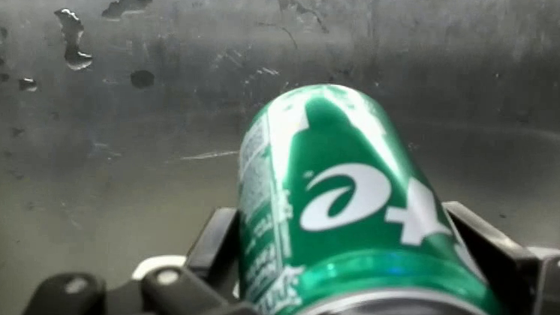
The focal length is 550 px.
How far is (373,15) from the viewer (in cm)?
29.5

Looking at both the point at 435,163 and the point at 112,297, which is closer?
the point at 112,297

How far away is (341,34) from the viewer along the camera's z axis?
11.75 inches

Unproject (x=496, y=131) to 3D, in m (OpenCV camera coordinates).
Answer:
(0.120, -0.014, 0.320)

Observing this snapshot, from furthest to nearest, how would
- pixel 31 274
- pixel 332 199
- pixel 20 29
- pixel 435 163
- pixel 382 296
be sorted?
pixel 31 274 → pixel 435 163 → pixel 20 29 → pixel 332 199 → pixel 382 296

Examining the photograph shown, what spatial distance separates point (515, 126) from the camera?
318 mm

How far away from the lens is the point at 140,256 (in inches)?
13.98

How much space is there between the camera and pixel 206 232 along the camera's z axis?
143 mm

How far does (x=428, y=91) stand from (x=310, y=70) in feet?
0.21

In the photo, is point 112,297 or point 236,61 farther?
point 236,61

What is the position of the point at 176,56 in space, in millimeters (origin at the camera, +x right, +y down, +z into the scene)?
(-58, -56, 302)

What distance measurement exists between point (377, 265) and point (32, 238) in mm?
295

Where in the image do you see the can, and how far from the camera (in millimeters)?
(348, 199), 129 millimeters

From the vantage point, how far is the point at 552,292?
0.11 m

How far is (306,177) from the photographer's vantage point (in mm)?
139

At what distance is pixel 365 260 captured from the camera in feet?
0.37

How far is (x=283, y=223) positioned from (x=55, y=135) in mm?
233

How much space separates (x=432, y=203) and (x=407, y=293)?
1.45 inches
